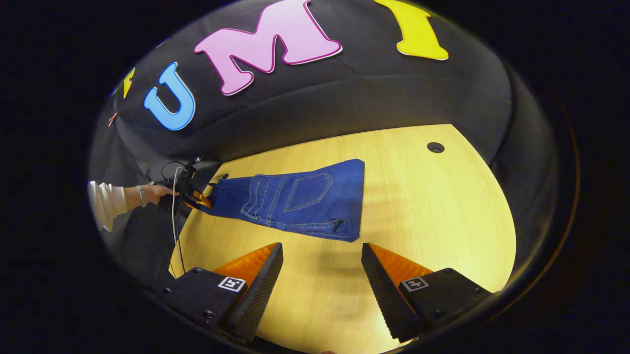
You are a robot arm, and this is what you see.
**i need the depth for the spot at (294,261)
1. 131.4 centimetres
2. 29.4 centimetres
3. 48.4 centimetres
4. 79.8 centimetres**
2.

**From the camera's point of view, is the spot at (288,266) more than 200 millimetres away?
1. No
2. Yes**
2.

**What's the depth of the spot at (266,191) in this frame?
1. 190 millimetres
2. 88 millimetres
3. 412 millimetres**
3.

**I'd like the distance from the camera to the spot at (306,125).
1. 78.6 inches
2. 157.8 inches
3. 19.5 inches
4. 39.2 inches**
3.

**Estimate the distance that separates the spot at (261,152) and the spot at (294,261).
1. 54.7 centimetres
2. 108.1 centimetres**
1.

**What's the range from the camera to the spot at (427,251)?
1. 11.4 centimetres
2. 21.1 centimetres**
2.

